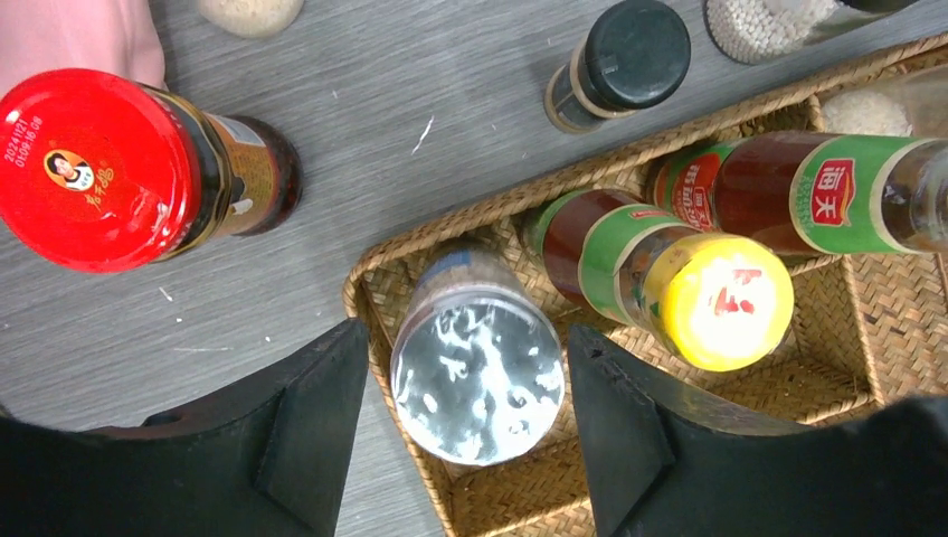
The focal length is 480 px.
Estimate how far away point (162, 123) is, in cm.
15.2
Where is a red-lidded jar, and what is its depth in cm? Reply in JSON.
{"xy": [140, 176], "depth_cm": 15.4}
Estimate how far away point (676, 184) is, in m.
0.249
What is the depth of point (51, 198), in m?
0.154
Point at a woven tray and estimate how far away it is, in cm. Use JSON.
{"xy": [824, 380], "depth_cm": 28.7}
